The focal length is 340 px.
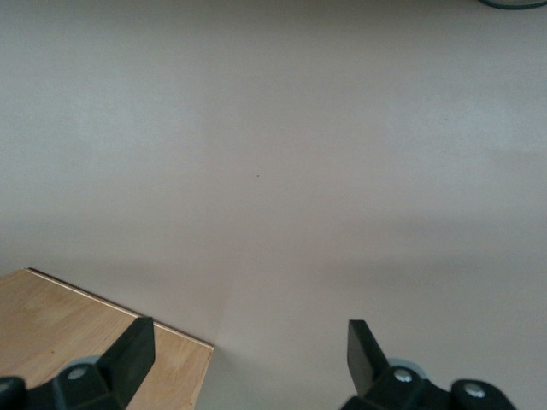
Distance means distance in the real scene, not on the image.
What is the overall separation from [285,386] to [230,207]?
1.242 ft

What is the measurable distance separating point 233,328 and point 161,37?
0.51 m

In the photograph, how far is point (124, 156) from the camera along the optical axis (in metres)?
0.57

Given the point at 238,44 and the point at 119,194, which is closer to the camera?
the point at 238,44

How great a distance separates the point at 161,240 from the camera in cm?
59.9

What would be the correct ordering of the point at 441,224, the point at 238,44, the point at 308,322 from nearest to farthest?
the point at 238,44 < the point at 441,224 < the point at 308,322

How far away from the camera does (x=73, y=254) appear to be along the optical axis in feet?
2.04

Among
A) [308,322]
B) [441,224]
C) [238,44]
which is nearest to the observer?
[238,44]

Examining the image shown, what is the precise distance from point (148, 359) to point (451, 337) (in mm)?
642

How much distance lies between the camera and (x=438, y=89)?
52.0cm

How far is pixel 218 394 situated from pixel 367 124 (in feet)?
1.95

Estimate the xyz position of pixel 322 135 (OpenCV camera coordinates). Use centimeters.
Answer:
(7.0, -10.7, 54.0)

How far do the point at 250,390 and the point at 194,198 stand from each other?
408 mm

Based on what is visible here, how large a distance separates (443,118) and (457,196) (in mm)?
129

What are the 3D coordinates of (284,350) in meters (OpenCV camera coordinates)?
(0.010, 0.282, 0.646)

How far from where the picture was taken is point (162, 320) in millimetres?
647

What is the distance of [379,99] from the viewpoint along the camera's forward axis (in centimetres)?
52.5

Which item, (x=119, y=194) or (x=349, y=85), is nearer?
(x=349, y=85)

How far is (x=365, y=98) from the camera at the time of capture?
52.6 cm

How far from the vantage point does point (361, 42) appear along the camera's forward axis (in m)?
0.51

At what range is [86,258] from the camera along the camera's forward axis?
62.0cm

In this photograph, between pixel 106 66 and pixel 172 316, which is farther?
pixel 172 316

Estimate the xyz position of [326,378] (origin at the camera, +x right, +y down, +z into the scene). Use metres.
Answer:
(0.093, 0.342, 0.659)
